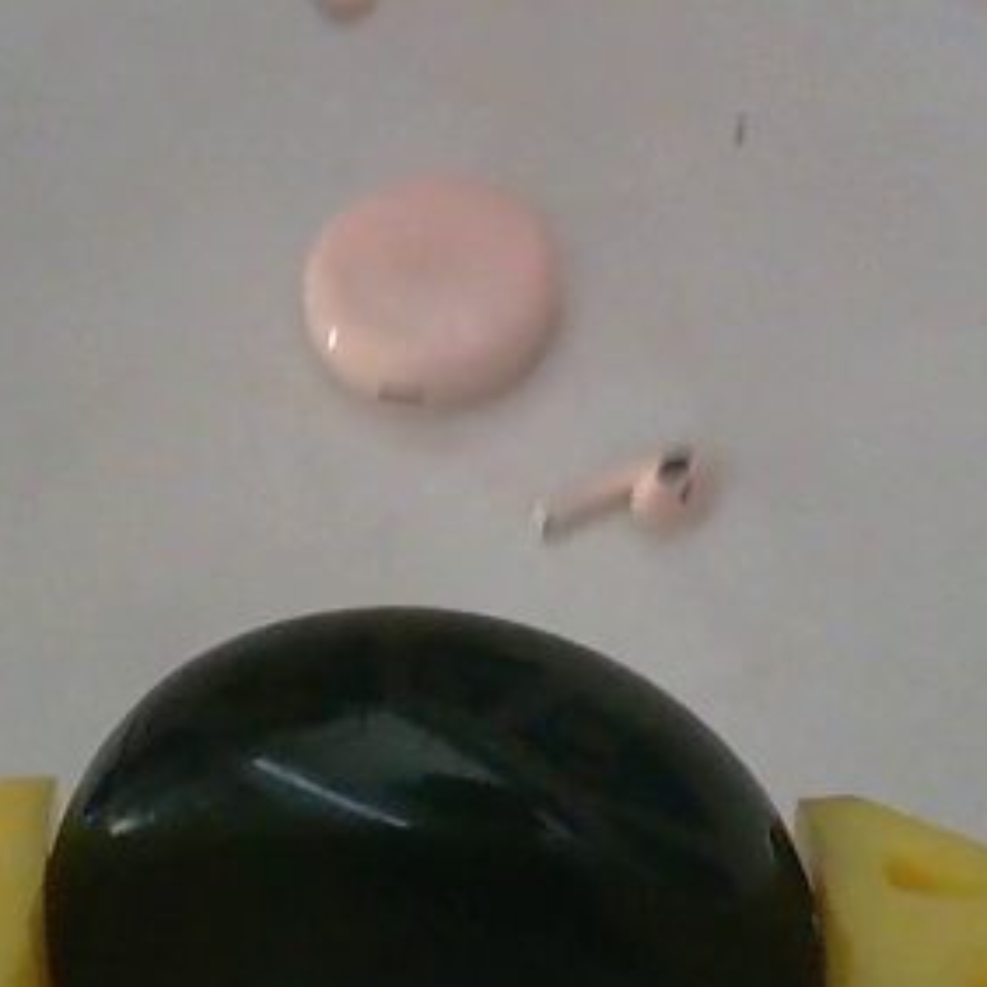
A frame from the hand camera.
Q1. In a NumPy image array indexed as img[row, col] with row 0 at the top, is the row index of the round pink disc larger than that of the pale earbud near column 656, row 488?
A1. no

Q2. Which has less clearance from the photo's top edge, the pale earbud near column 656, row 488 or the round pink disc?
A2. the round pink disc

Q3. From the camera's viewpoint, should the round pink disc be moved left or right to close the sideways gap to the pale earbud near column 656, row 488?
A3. right

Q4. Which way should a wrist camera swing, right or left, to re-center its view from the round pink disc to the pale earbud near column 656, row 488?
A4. right

